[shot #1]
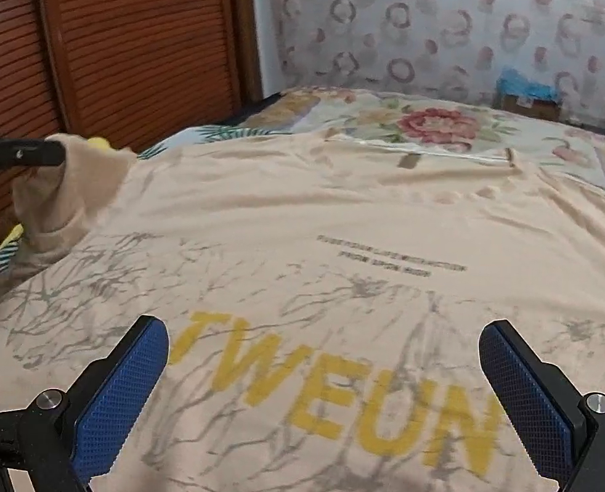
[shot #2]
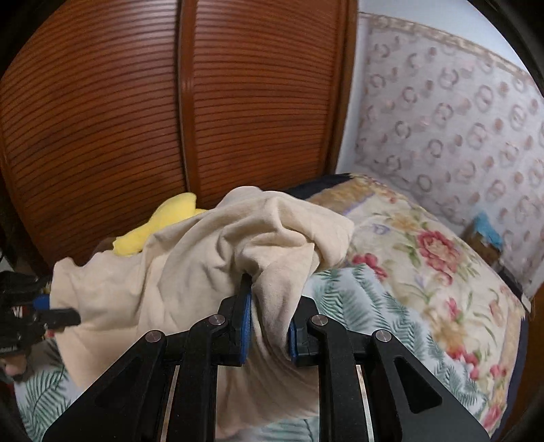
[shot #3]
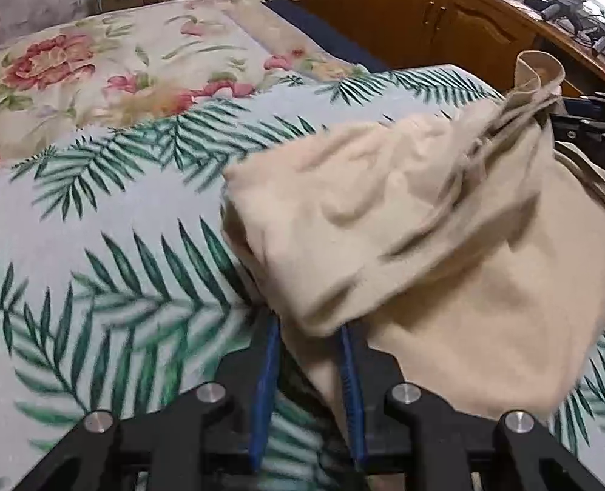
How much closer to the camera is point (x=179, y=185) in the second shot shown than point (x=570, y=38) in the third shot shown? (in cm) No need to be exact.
18 cm
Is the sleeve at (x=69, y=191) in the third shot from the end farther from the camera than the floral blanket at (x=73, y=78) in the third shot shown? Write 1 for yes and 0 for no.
0
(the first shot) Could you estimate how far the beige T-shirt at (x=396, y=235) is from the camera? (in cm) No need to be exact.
27 cm
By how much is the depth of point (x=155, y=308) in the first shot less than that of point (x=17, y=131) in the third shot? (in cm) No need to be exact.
34 cm
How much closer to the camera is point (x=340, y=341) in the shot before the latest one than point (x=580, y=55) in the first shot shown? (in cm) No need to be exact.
130 cm
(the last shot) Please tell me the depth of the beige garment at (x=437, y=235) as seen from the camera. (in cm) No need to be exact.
13 cm
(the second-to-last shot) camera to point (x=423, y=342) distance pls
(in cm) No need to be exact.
38 cm
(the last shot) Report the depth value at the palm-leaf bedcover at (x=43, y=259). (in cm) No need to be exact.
16 cm
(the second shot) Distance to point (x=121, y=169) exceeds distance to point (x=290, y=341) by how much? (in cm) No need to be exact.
45 cm
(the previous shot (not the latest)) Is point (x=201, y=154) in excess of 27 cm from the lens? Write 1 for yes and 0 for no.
1
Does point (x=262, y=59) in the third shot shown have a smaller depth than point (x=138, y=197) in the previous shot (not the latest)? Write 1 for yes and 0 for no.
0
